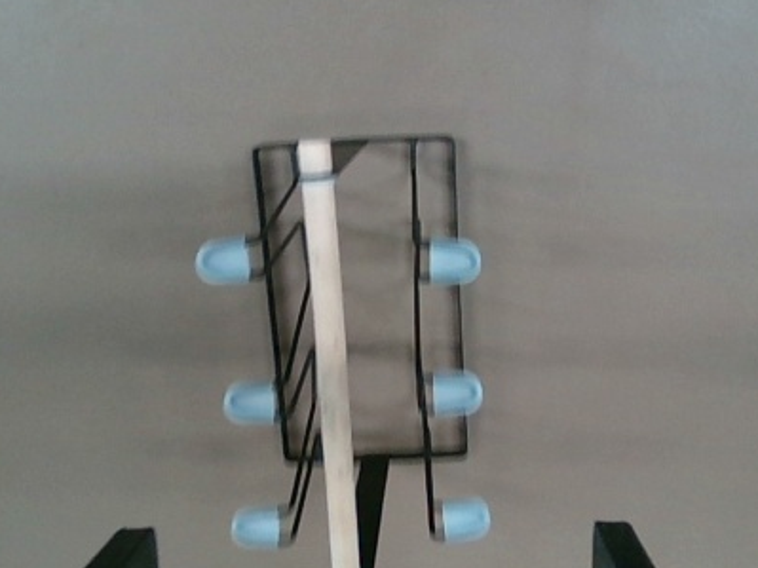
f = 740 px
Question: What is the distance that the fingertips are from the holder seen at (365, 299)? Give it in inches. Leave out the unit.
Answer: 13.7

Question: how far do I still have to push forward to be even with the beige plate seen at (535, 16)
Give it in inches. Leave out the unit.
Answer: Not in view.

